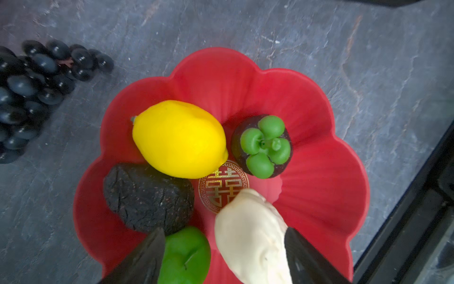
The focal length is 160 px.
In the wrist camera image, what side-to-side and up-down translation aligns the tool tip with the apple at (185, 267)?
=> Left 0.033 m, down 0.054 m.
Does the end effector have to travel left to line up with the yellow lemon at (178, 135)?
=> Yes.
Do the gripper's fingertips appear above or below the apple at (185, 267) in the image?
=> Above.
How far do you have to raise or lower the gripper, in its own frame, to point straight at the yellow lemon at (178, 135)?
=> Up 0.036 m.
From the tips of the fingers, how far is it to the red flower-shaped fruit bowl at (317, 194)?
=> About 0.119 m.
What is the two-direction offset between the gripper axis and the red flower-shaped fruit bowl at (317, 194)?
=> Right 0.096 m, down 0.031 m.
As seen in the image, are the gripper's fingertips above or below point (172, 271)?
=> Above.
